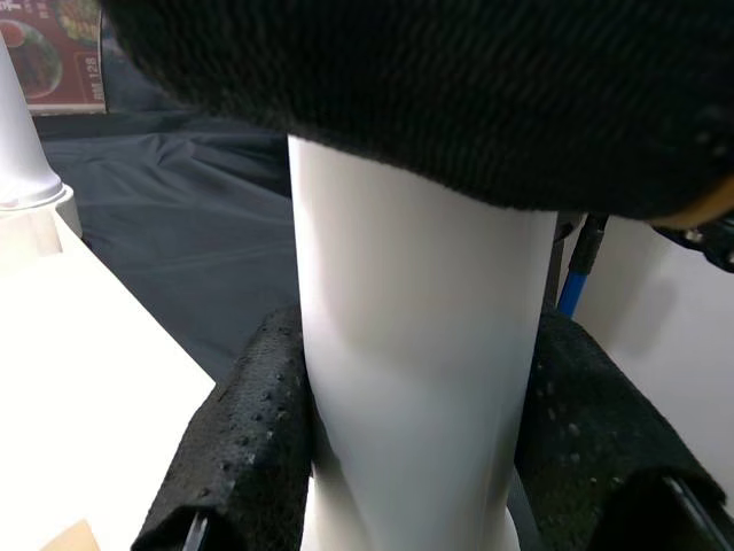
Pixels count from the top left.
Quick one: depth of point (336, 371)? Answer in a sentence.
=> Measured from the camera, point (336, 371) is 6.7 centimetres away.
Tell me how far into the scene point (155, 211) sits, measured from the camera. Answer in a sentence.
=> Point (155, 211) is at a depth of 39.8 centimetres.
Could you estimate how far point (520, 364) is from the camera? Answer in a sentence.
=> Relative to the camera, point (520, 364) sits at a depth of 6.7 centimetres.
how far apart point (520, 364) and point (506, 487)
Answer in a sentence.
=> The distance from point (520, 364) to point (506, 487) is 2.8 centimetres.
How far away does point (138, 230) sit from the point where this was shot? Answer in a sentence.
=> In camera coordinates, point (138, 230) has a depth of 37.1 centimetres.
